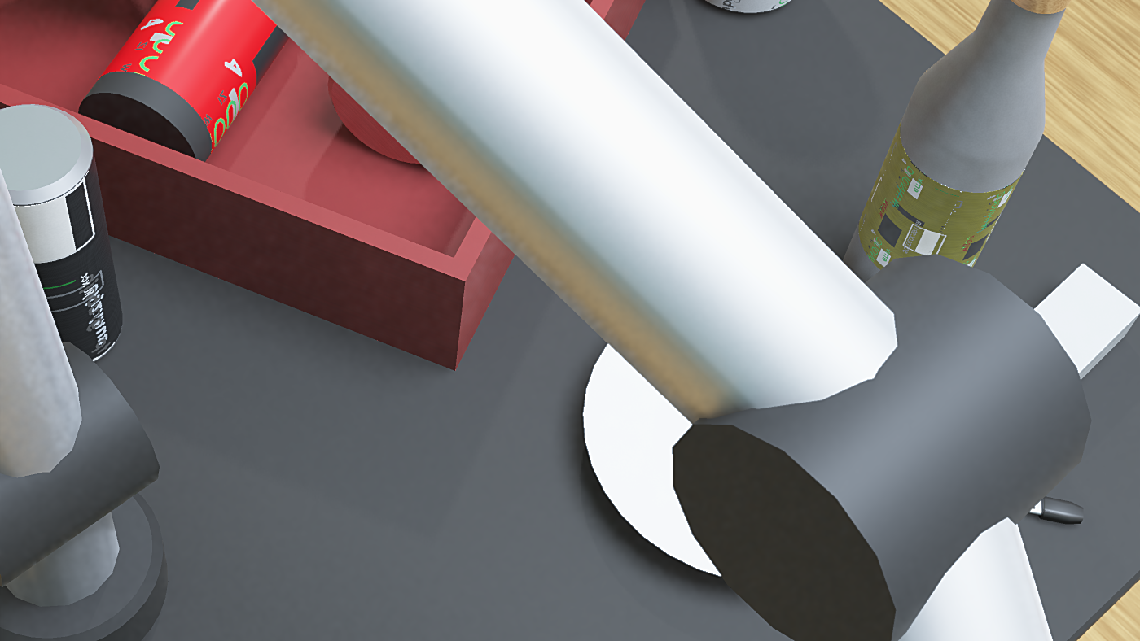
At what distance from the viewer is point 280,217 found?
78.3 centimetres

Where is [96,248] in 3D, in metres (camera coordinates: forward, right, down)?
(0.749, -0.205, -0.031)

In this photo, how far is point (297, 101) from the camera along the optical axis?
2.977ft

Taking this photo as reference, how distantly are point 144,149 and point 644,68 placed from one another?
18.59 inches

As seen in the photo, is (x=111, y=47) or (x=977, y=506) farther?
(x=111, y=47)

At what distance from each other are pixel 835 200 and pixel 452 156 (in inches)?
22.96

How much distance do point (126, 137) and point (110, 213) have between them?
57 millimetres

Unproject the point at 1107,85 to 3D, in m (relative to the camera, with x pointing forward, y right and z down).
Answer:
(2.165, 0.672, -0.294)

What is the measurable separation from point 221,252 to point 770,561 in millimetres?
495

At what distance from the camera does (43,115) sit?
718mm

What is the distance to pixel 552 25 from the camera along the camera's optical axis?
1.154 feet

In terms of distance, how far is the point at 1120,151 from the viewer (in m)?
2.106

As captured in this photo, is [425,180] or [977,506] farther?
[425,180]

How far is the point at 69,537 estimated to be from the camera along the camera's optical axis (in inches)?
25.59

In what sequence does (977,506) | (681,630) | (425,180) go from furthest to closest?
(425,180) > (681,630) > (977,506)

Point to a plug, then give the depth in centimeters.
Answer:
[1058,511], 81.5 centimeters

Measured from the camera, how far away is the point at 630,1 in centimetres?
92.9

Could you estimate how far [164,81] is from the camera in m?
0.823
